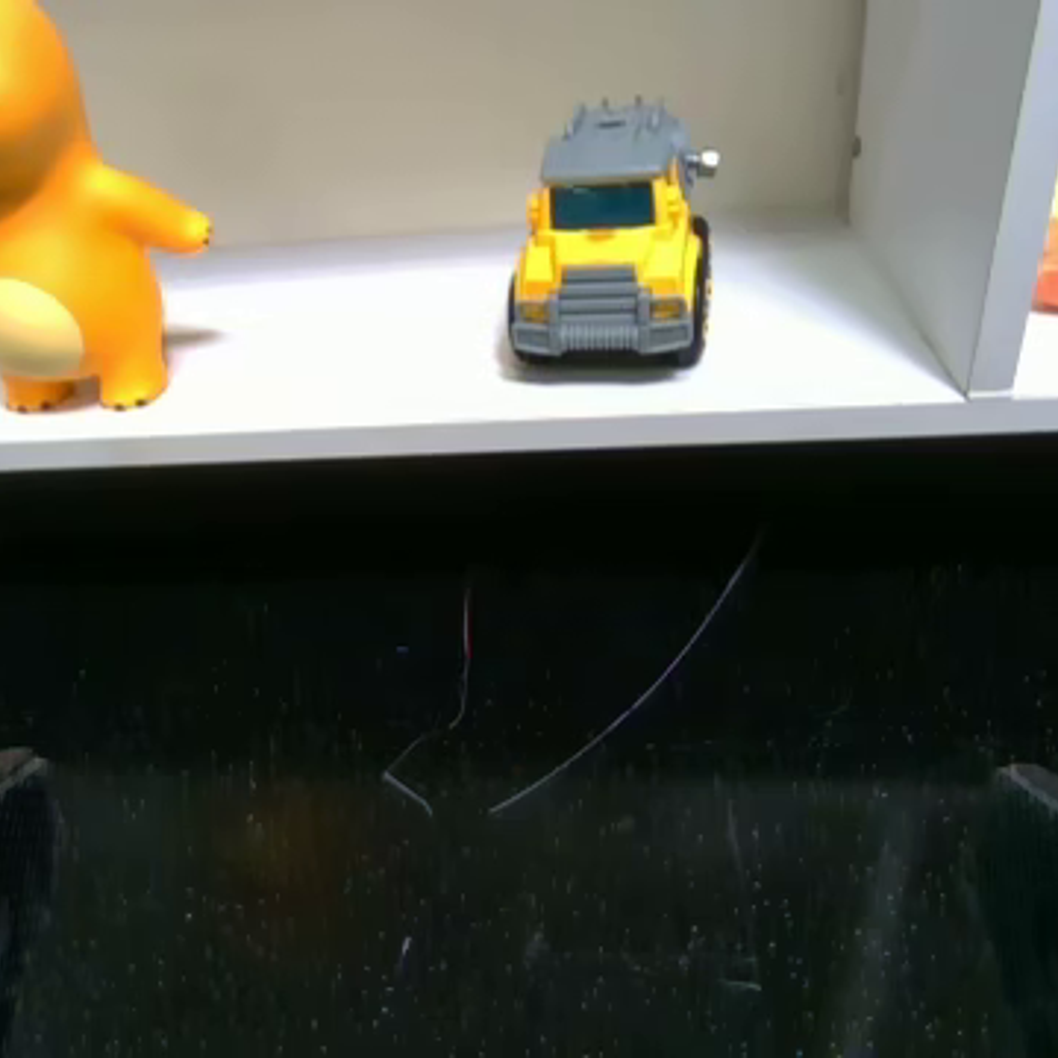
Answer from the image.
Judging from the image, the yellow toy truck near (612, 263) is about 78 mm long.
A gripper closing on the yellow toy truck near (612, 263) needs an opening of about 55 mm.
